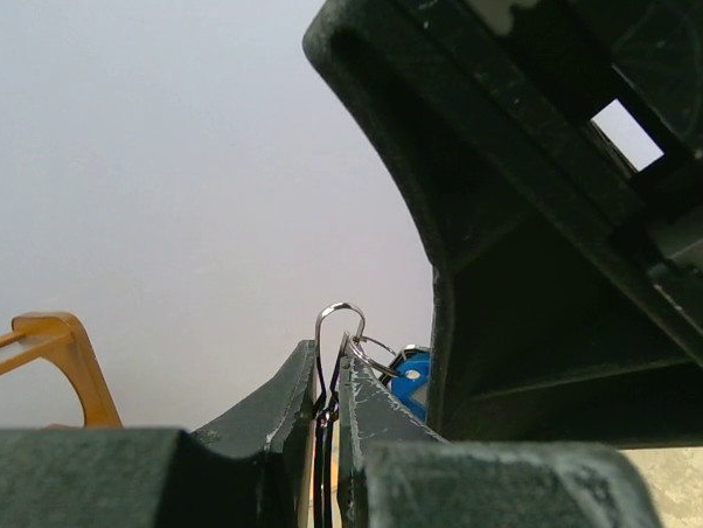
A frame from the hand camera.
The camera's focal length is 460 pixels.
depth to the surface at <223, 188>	636 millimetres.
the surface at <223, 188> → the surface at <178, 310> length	179 millimetres.
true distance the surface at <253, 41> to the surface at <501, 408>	652 millimetres.
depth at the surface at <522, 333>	93 millimetres.
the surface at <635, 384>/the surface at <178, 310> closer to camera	The surface at <635, 384>.
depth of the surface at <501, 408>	109 millimetres.
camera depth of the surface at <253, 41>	635 millimetres.
